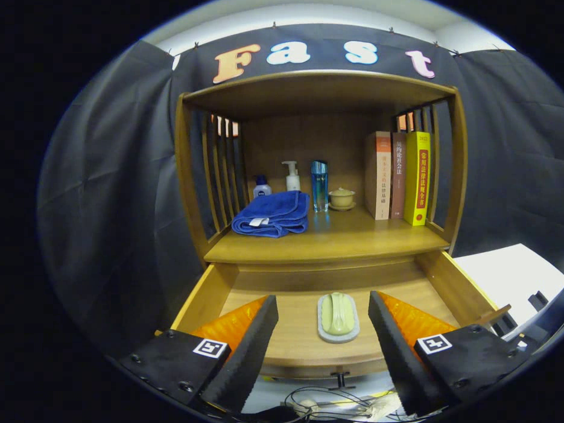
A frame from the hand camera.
The straight-line distance between the pulled-out drawer at (x=458, y=285) and the white pump bottle at (x=291, y=176) is 58.4 cm.
The straight-line distance between the spot at (x=361, y=201) and the short blue-capped bottle at (x=261, y=187) is 35.6 cm.
The estimated depth of the small lidded ceramic cup at (x=342, y=198) from the camera is 59.1 cm.
As far as I can tell, the cabinet at (x=313, y=92) is 36.0 cm from the camera.
